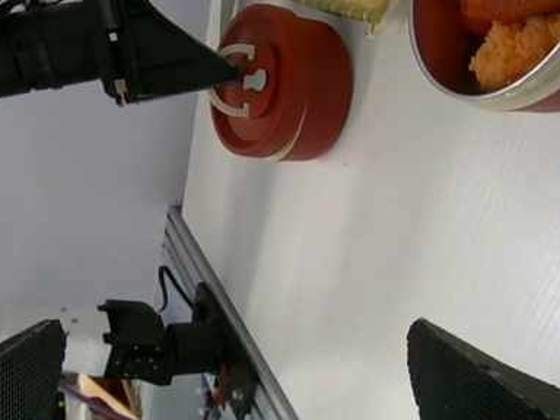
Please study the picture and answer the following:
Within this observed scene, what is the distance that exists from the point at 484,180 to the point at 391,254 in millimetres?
95

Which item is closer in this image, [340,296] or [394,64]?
[394,64]

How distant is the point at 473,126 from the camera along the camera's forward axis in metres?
0.335

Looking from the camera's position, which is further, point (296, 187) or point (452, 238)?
point (296, 187)

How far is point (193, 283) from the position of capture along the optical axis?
79.4 centimetres

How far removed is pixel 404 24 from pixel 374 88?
0.162ft

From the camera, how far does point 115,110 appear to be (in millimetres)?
821

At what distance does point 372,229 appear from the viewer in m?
0.422

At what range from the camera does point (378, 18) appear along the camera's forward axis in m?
0.372

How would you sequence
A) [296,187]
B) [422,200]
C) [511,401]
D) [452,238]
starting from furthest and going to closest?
1. [296,187]
2. [422,200]
3. [452,238]
4. [511,401]

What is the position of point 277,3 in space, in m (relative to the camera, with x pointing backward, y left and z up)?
(-0.569, 0.003, 0.199)

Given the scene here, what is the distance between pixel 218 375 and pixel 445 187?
43.4cm

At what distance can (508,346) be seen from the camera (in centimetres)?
30.7

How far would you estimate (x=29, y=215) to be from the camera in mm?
838

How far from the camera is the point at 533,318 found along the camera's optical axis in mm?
294

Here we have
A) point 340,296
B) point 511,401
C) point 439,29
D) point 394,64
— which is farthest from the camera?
point 340,296

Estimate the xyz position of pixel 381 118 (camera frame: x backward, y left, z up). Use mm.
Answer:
(-415, -71, 64)

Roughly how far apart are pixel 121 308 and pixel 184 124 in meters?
0.344

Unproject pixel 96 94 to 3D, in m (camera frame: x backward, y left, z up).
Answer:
(-0.802, 0.258, 0.163)

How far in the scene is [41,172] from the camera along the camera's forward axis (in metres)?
0.818

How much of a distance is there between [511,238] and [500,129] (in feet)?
0.195

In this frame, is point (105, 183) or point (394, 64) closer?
point (394, 64)

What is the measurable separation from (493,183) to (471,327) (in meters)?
0.083
